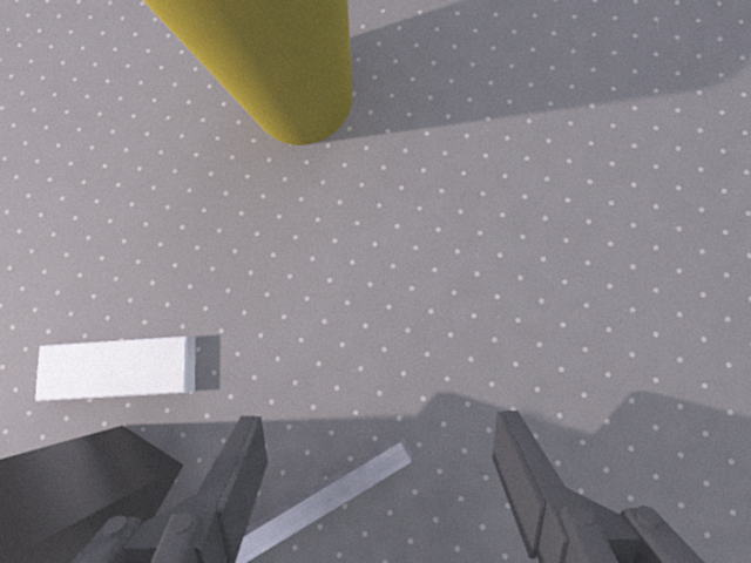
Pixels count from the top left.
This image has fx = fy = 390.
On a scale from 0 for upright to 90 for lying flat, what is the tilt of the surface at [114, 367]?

roughly 90°

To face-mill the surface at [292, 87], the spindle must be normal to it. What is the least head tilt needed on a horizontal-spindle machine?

roughly 6°

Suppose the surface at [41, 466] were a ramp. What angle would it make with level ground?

roughly 90°

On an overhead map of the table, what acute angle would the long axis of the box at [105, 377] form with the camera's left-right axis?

roughly 3°

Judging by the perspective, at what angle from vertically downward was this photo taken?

roughly 10°

